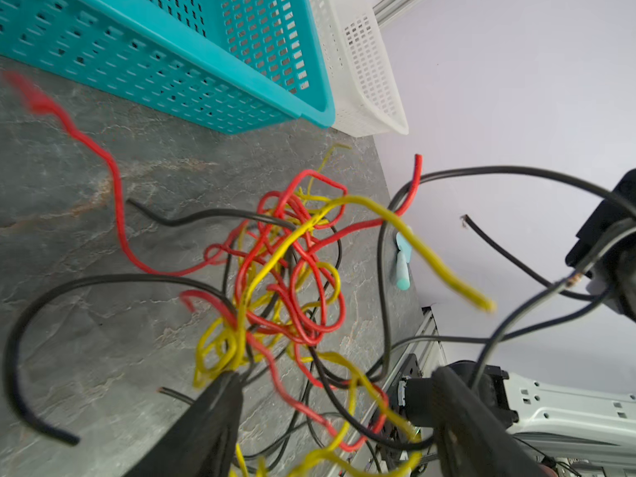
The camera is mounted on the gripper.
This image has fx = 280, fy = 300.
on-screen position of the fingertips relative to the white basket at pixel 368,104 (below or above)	below
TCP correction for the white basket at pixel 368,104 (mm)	55 right, 56 up
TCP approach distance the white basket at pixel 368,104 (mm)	337
